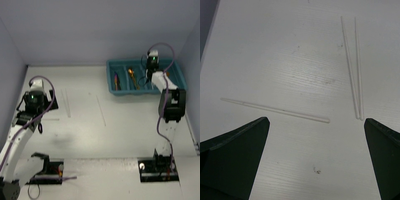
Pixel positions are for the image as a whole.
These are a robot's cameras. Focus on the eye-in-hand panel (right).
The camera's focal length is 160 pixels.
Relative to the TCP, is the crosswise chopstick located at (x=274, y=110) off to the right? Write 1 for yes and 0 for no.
0
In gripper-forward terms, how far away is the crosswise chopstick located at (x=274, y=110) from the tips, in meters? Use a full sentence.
Measured along the approach axis, the fingertips are short of the crosswise chopstick located at (x=274, y=110) by 0.119 m.
